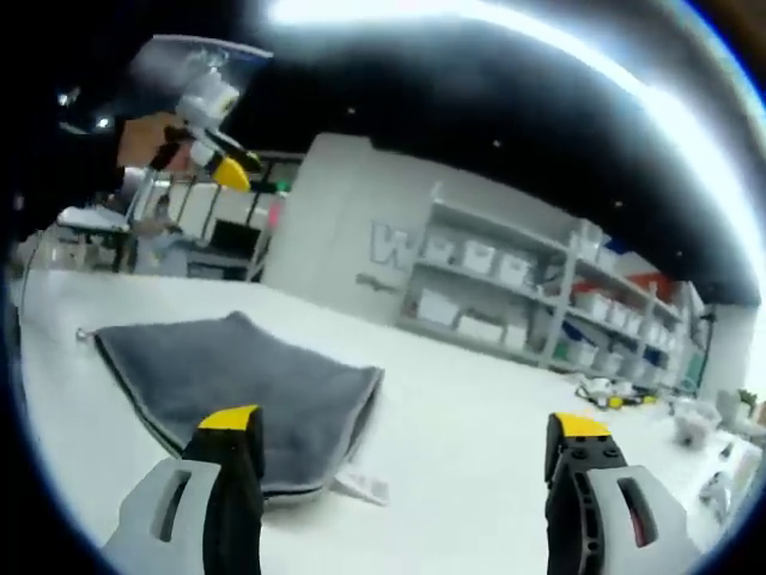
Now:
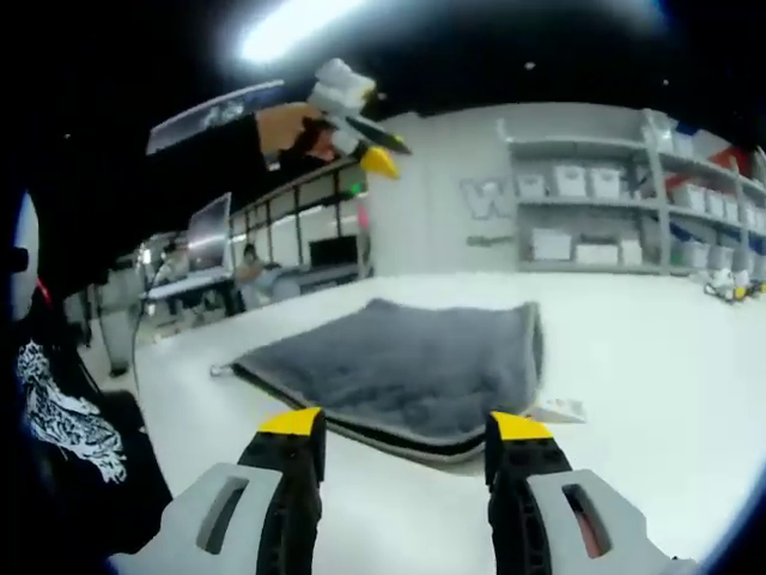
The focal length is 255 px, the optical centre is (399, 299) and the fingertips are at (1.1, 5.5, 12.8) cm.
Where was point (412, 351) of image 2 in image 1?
[245, 383]
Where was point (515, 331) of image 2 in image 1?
[348, 393]
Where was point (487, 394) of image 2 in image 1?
[290, 453]
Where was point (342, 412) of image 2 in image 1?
[167, 426]
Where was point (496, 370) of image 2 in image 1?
[308, 430]
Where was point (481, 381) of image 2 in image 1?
[290, 437]
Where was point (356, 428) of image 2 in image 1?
[175, 447]
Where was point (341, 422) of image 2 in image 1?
[165, 436]
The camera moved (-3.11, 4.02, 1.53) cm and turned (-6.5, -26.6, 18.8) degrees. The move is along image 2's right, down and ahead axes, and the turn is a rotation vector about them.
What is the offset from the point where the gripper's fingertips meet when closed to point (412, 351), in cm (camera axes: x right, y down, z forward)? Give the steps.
Match in image 1: (245, 383)
Lens distortion: too large to triangulate
Estimated depth ≈ 30.2 cm
Right of the camera ≈ 1.6 cm
Down from the camera ≈ 6.3 cm
Offset = (right, down, depth) - fingertips = (1.6, 6.3, 30.2) - (1.1, 5.5, 12.8) = (0.5, 0.8, 17.4) cm
If I closed now, would that point be between the fingertips? no
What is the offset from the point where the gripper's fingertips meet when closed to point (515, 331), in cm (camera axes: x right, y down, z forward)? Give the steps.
Match in image 1: (348, 393)
Lens distortion: too large to triangulate
Estimated depth ≈ 32.6 cm
Right of the camera ≈ 16.1 cm
Down from the camera ≈ 4.4 cm
Offset = (right, down, depth) - fingertips = (16.1, 4.4, 32.6) - (1.1, 5.5, 12.8) = (15.0, -1.1, 19.8) cm
If I closed now, would that point be between the fingertips? no
